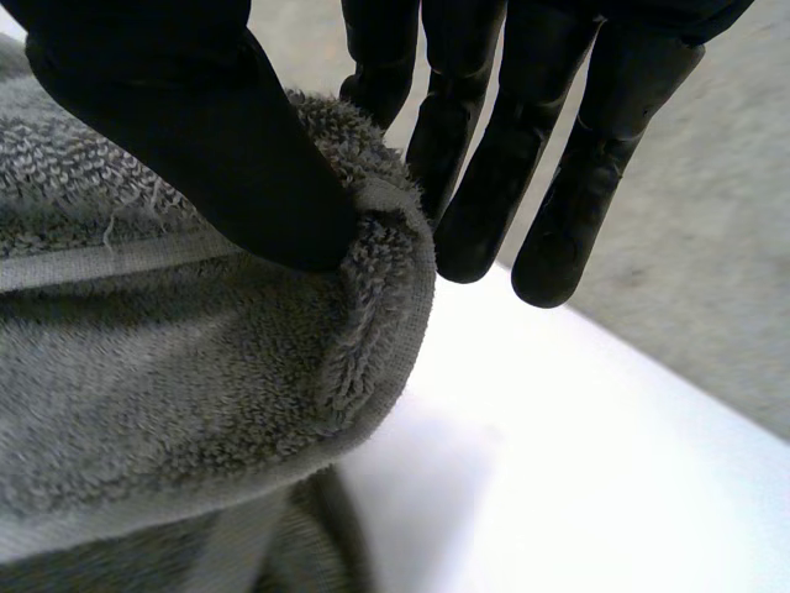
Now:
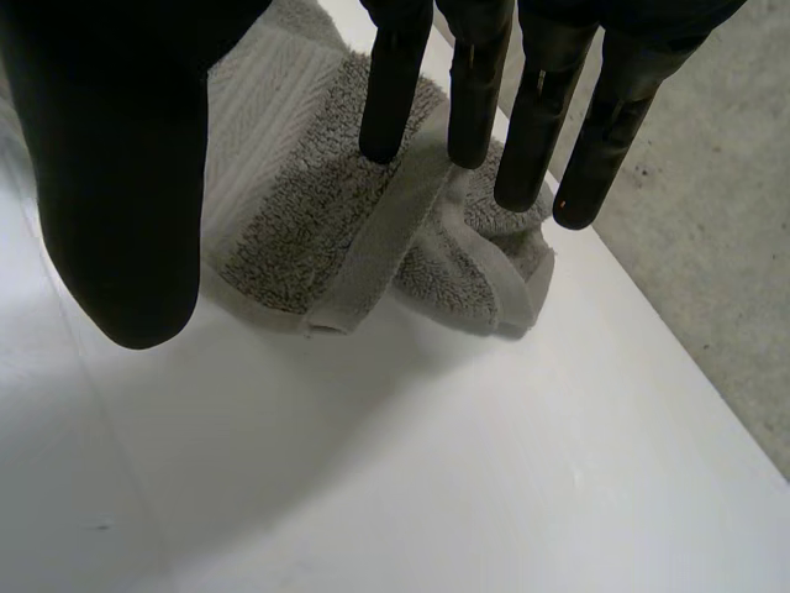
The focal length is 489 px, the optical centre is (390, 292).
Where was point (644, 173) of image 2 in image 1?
[636, 273]
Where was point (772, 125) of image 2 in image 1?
[728, 207]
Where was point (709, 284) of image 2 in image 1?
[738, 352]
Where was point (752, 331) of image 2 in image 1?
out of view
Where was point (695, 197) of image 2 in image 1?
[690, 281]
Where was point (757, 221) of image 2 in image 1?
[754, 287]
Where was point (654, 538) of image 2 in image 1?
out of view
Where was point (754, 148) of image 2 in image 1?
[722, 229]
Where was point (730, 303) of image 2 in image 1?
[765, 363]
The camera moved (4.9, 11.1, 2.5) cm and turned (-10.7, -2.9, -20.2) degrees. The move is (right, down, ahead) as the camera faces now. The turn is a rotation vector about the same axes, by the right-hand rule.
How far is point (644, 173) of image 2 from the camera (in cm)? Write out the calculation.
Same point in image 1: (636, 273)
Lens distortion: small
Without the rotation = (636, 273) rotated by (10.7, 2.9, 20.2) degrees = (677, 275)
Shift in y = 275 - 173 = 102 px
Pixels from centre = 275 - 292 = -17 px
Depth = (focal length * move down - pixels from centre * move ahead) / shift = (489 * 11.1 - (-17) * 2.5) / 102 = (5427.9 - (-42.5)) / 102 = 5470.4 / 102 = 53.6 cm
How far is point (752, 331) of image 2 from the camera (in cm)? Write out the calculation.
Same point in image 1: out of view, so can't triangulate
Depth by eye ~ 48.5 cm
